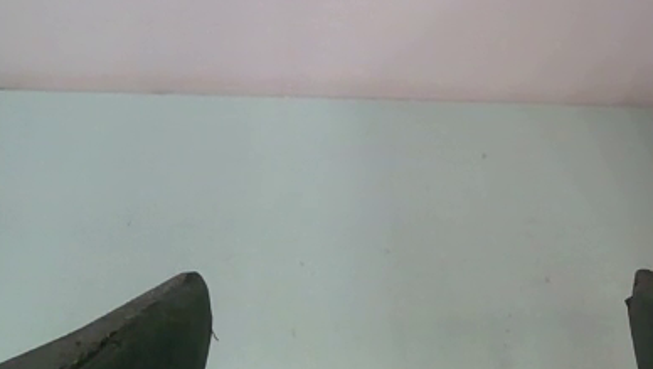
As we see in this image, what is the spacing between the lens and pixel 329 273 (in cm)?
61.6

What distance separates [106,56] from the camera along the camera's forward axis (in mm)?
739

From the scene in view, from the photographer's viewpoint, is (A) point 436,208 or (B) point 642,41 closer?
(A) point 436,208

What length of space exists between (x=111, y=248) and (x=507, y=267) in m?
0.336

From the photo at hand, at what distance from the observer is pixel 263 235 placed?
640 millimetres

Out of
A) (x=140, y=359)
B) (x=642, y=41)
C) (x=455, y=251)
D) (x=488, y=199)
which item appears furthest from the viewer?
(x=642, y=41)

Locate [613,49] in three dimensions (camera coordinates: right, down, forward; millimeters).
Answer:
(316, -148, 763)

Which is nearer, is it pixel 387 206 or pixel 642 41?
pixel 387 206

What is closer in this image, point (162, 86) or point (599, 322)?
point (599, 322)

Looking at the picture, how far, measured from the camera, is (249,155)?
706mm

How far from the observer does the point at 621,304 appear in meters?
0.611

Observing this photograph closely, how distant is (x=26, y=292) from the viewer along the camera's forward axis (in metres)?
0.586

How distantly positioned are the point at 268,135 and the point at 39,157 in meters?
0.204

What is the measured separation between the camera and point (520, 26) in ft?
2.406

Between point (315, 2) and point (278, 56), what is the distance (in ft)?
0.238

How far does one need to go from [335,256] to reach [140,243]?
0.530ft

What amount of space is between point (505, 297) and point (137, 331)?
52.9cm

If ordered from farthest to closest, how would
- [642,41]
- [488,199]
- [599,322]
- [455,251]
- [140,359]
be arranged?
[642,41] > [488,199] > [455,251] > [599,322] > [140,359]

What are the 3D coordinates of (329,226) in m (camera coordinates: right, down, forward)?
(0.005, 0.038, 0.651)

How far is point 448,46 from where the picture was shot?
74.8cm

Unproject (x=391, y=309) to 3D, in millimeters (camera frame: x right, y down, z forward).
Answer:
(55, 103, 593)

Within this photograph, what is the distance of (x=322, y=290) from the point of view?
60.2 centimetres

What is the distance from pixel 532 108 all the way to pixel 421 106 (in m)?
0.128
